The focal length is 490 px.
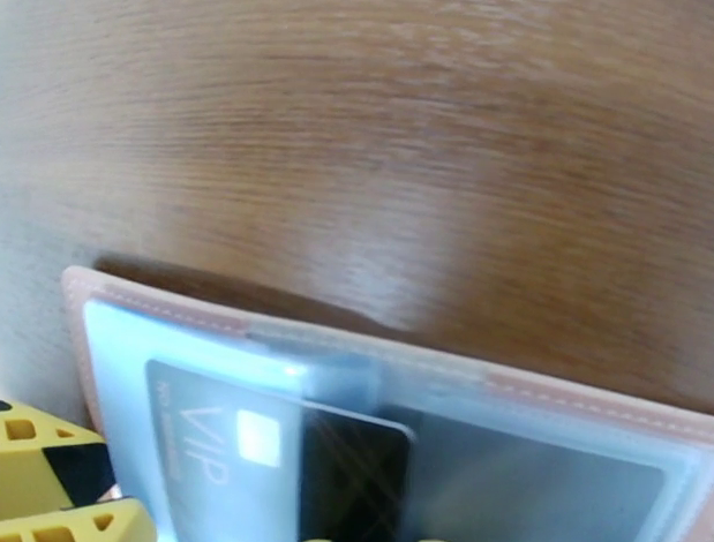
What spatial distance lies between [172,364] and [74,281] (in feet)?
0.139

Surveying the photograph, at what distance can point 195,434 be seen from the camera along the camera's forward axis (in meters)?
0.097

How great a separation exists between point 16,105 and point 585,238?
148 millimetres

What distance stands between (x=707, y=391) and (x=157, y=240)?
0.362ft

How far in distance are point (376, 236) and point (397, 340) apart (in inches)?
0.71

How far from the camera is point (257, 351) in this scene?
8.7 cm

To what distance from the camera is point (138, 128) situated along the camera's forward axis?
92mm

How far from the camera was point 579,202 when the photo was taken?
66 millimetres

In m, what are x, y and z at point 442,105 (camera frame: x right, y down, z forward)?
(0.013, -0.025, 0.070)

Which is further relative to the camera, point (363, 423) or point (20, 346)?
point (20, 346)

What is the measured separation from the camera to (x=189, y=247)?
9.4 centimetres

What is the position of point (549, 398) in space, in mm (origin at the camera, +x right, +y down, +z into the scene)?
(31, 21, 73)

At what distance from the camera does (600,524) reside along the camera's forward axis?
7.3cm

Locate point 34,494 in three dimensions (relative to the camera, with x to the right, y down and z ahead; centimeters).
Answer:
(-8.9, 5.8, 9.7)

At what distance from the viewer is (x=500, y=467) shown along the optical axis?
0.077 meters

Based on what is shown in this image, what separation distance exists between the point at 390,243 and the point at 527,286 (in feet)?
0.075

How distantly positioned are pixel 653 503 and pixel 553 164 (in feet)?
0.209

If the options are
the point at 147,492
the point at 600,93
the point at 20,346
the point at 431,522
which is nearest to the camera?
the point at 600,93

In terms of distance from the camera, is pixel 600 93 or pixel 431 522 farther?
pixel 431 522

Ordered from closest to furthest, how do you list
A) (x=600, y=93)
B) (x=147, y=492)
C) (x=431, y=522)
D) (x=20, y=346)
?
(x=600, y=93)
(x=431, y=522)
(x=147, y=492)
(x=20, y=346)

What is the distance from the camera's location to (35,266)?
119 millimetres

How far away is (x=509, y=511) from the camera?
78 mm

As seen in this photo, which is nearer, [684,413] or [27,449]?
[684,413]
